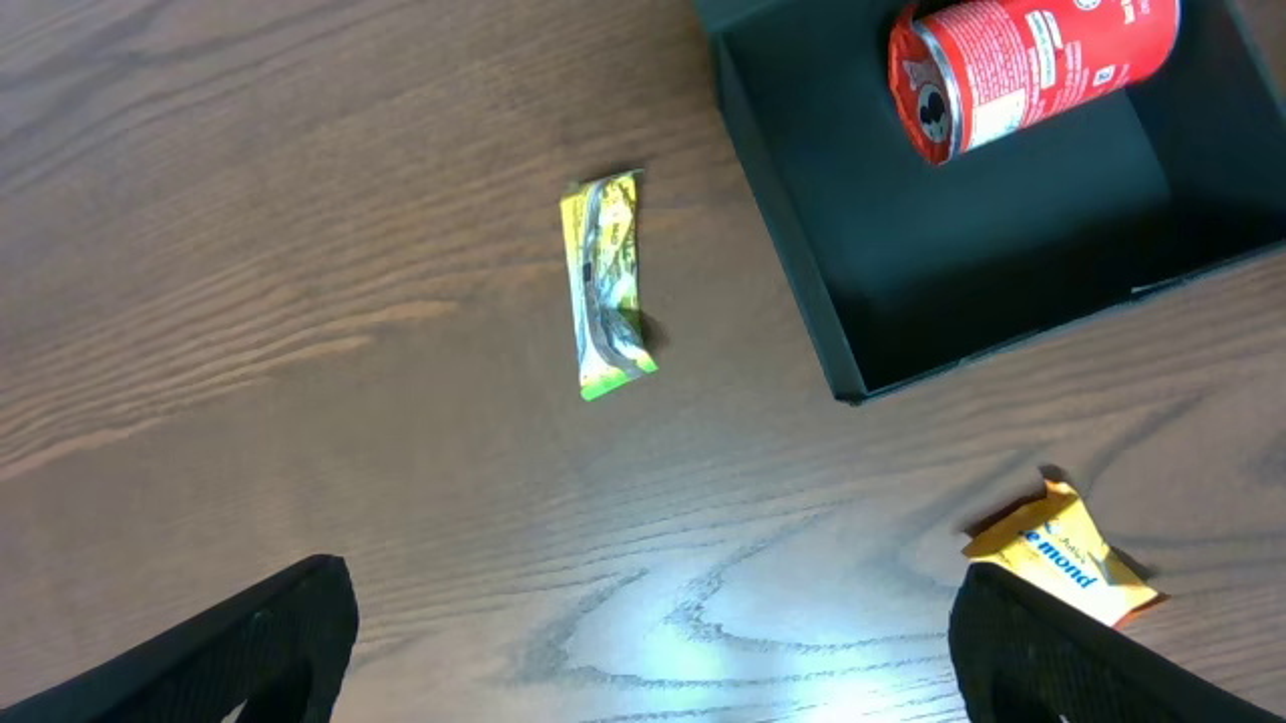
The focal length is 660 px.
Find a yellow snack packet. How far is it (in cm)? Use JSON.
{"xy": [1041, 543], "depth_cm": 31.3}
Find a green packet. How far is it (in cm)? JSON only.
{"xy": [599, 201], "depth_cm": 35.0}
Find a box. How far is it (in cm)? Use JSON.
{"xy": [953, 258], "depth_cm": 34.7}
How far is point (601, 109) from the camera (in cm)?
38.5
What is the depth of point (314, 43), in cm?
42.0
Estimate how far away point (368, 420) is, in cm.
40.4
